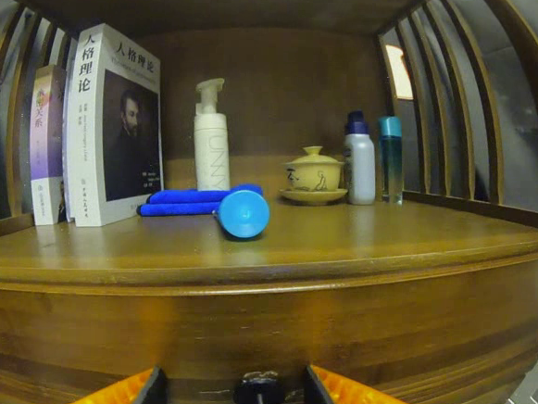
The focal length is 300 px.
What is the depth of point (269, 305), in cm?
13.4
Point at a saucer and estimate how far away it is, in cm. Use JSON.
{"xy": [315, 197], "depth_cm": 35.8}
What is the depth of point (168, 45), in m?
0.41
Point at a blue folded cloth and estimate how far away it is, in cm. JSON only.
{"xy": [185, 198], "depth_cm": 34.0}
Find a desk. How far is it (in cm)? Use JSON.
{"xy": [372, 246], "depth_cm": 16.1}
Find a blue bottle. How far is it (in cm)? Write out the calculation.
Position in the image: (243, 212)
Edges: (216, 215), (269, 215)
Size in the image = 269 - 216 = 53 px
Actual size ≈ 3.5 cm
Distance from the camera = focal length × actual size / size in the image = 300 × 3.5 / 53 = 19.8 cm
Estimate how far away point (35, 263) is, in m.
0.15
